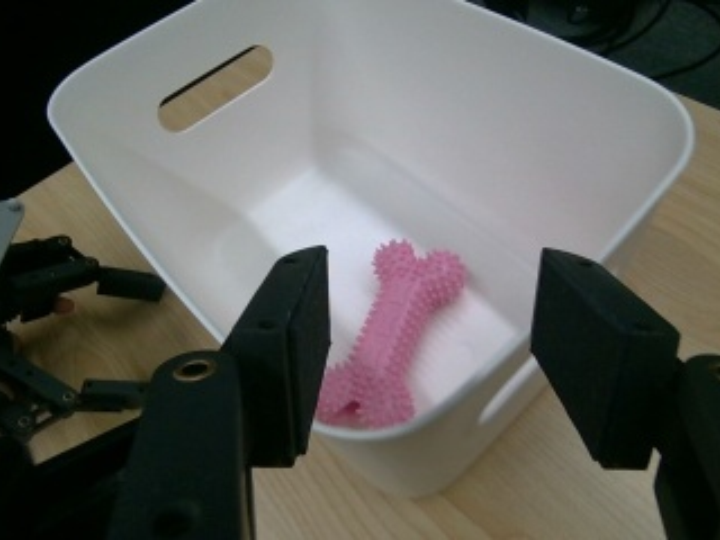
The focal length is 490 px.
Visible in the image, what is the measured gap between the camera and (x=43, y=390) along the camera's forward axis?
26.8 centimetres

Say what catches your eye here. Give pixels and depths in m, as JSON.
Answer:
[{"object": "white bin", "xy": [635, 102], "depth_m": 0.189}, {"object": "pink spiked bone toy", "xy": [394, 331], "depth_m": 0.261}]

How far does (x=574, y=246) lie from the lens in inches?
10.74

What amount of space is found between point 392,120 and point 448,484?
235mm

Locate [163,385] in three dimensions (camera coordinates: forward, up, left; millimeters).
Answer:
(68, -16, 26)

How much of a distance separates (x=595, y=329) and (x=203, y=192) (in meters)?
0.31

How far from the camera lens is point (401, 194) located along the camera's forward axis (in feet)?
1.17

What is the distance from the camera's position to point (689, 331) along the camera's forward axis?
0.27 meters

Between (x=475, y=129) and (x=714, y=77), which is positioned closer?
(x=475, y=129)

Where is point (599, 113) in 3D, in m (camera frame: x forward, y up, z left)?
(0.207, 0.069, -0.105)

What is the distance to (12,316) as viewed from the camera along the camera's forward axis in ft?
0.96

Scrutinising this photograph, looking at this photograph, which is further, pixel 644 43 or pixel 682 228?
pixel 644 43

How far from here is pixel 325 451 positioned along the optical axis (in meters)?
0.28

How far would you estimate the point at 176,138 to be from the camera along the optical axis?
12.29 inches

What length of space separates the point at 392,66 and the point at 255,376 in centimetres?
27.5

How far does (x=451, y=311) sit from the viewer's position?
0.30 meters

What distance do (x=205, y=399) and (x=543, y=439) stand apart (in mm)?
235

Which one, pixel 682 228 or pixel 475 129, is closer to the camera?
pixel 475 129
